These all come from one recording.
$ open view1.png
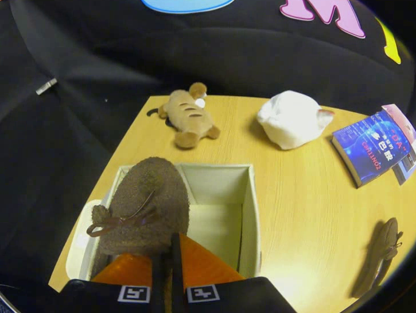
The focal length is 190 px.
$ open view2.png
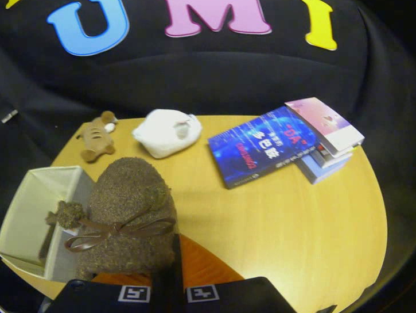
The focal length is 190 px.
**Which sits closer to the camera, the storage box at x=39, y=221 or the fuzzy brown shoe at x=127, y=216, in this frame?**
the fuzzy brown shoe

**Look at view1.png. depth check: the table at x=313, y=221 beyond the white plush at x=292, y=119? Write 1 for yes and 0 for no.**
0

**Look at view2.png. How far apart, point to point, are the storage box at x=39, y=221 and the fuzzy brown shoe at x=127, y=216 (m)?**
0.43 metres

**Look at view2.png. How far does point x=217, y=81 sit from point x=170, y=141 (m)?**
0.34 metres

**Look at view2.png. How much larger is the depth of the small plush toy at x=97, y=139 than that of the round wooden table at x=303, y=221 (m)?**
0.18 metres

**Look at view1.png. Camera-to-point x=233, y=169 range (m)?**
0.23 metres

